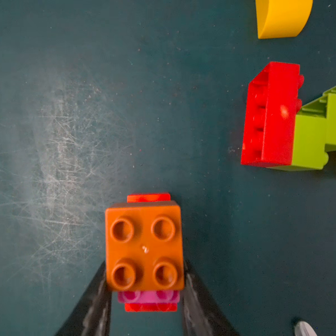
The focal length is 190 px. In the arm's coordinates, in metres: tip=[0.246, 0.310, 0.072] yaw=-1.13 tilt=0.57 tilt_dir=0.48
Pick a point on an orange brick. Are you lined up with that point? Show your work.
Orange brick: at (144, 246)
Going straight down, the gripper lands at: (141, 272)
Gap right in the picture ≈ 0.001 m
Gap up in the picture ≈ 0.017 m
Picture right, in the arm's axes = (cos(yaw), sin(yaw)) = (cos(-1.13), sin(-1.13)) = (0.427, -0.904)
Picture up, in the arm's axes = (-sin(yaw), cos(yaw)) = (0.904, 0.427)
Move = gap right × picture right + gap up × picture up = 0.001 × (0.427, -0.904) + 0.017 × (0.904, 0.427) = (0.016, 0.006) m
New position = tip + move = (0.246, 0.310) + (0.016, 0.006) = (0.262, 0.316) m
Length of the move = √(0.016² + 0.006²) = 0.017 m
Lined up (within 0.02 m)? 0.017 < 0.02, so yes
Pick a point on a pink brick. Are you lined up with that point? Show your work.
Pink brick: at (147, 296)
Going straight down, the gripper lands at: (141, 272)
Gap right in the picture ≈ 0.003 m
Gap up in the picture ≈ -0.008 m
Picture right, in the arm's axes = (cos(yaw), sin(yaw)) = (cos(-1.13), sin(-1.13)) = (0.427, -0.904)
Picture up, in the arm's axes = (-sin(yaw), cos(yaw)) = (0.904, 0.427)
Move = gap right × picture right + gap up × picture up = 0.003 × (0.427, -0.904) + (-0.008) × (0.904, 0.427) = (-0.006, -0.006) m
New position = tip + move = (0.246, 0.310) + (-0.006, -0.006) = (0.240, 0.304) m
Length of the move = √((-0.006)² + (-0.006)²) = 0.008 m
Lined up (within 0.02 m)? 0.008 < 0.02, so yes
